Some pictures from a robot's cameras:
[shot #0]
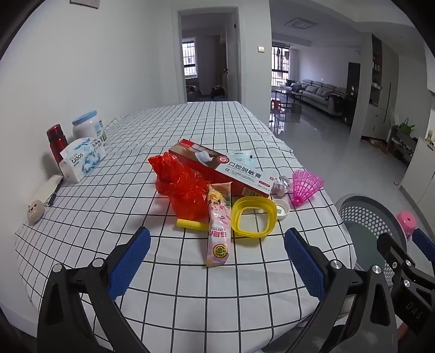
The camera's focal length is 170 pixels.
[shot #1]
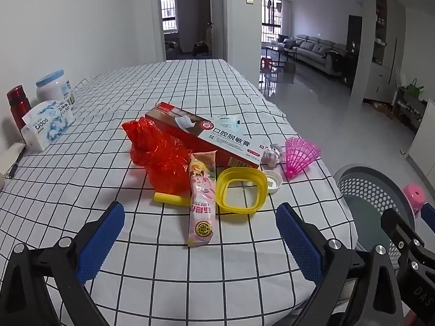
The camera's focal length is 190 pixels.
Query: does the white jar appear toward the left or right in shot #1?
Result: left
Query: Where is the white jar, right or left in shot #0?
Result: left
